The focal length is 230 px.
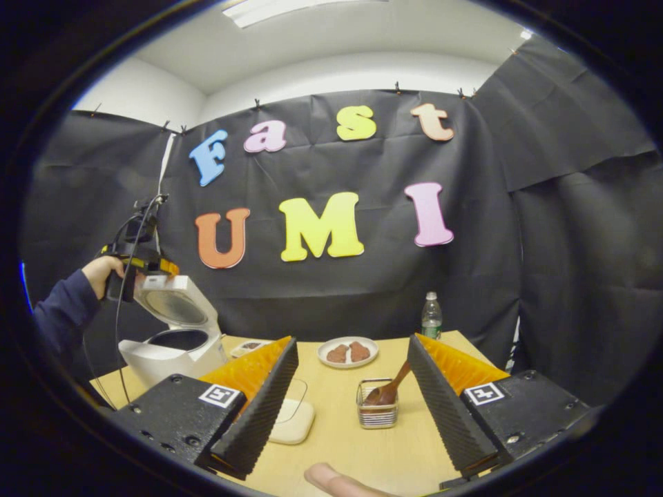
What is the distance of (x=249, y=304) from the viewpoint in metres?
0.946

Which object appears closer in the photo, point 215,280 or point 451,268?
point 451,268

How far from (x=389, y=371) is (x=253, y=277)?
0.718m

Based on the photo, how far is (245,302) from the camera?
948 mm

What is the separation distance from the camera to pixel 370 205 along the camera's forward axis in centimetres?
93.7

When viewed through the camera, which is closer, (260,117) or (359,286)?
(359,286)

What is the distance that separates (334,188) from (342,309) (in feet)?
1.954

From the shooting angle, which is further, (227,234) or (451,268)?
(227,234)

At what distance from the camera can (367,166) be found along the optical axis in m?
0.947

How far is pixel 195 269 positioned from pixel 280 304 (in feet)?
1.630

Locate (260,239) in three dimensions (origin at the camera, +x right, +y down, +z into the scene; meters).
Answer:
(-0.320, -0.045, 0.970)

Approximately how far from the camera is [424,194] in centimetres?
88.3

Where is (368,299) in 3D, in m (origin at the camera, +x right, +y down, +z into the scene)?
(0.152, 0.240, 0.894)

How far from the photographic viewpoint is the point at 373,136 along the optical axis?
944mm

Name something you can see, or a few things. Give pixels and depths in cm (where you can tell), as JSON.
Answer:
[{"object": "cooker", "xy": [172, 348]}, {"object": "small metal chopstick holder", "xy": [377, 412], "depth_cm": 28.3}, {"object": "white shallow container", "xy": [293, 421]}, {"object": "bottle", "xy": [431, 317], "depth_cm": 57.8}, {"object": "wooden table", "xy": [348, 449]}]

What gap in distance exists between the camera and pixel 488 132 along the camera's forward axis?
2.654 ft

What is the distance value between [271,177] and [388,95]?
0.844m

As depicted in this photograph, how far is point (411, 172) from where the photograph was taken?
905 millimetres
